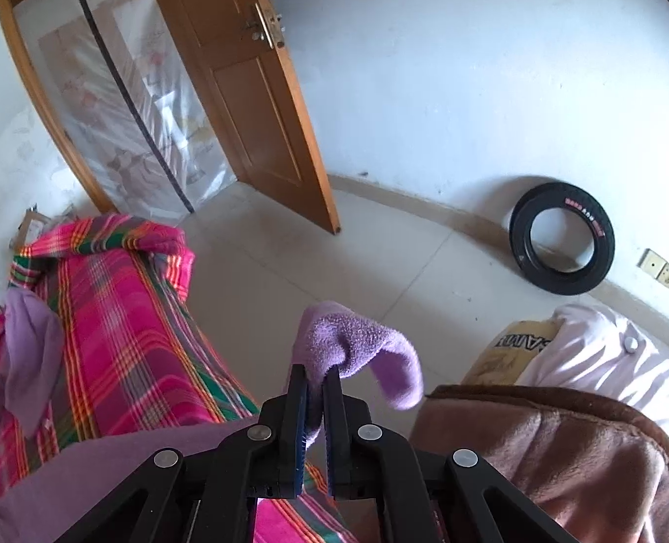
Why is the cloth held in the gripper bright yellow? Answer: The cloth in the gripper is purple, not yellow.
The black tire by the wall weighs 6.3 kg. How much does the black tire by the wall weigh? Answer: It weighs 6.3 kg.
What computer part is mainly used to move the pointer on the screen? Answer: A mouse
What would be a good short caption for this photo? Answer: Robot gripper lifting fabric in a bedroom
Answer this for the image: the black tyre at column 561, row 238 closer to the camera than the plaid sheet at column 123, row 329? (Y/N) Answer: N.
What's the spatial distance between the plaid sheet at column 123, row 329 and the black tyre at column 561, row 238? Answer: 119 centimeters.
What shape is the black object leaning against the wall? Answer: Ring
